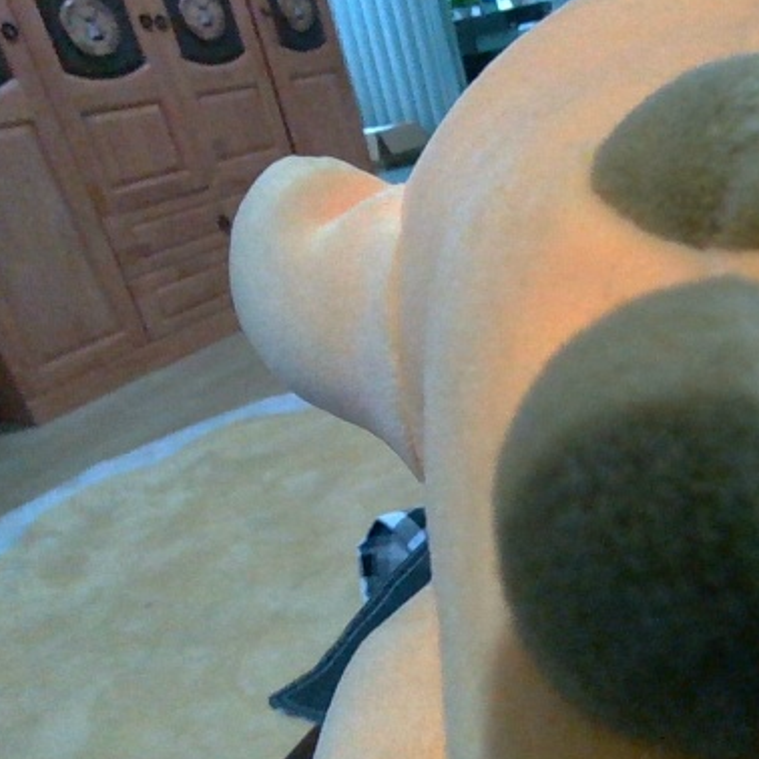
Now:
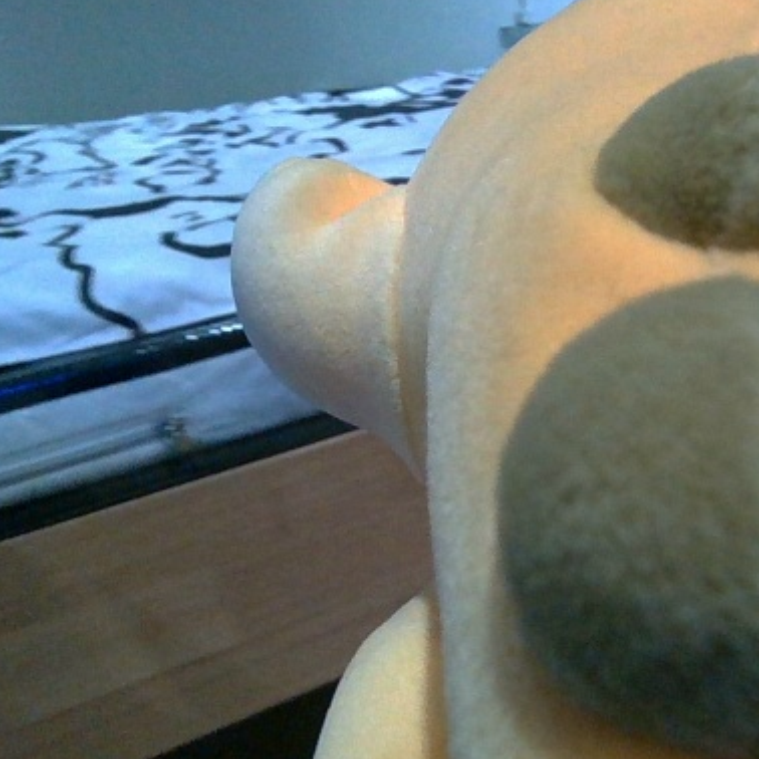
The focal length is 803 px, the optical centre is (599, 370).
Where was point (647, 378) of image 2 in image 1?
moved
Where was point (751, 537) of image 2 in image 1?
moved
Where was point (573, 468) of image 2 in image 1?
moved
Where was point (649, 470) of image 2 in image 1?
moved
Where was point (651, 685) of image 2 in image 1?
on the gripper
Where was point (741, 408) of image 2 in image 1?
moved
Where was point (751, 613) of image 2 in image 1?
moved
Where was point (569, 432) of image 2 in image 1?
moved
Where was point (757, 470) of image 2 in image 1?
moved
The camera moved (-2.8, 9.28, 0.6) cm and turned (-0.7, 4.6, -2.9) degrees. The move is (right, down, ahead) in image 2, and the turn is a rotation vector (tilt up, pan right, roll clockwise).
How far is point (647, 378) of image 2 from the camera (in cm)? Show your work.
Match in image 1: it moved, so can't triangulate
Depth ≈ 8.2 cm
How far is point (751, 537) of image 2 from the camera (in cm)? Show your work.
Match in image 1: it moved, so can't triangulate
Depth ≈ 7.4 cm
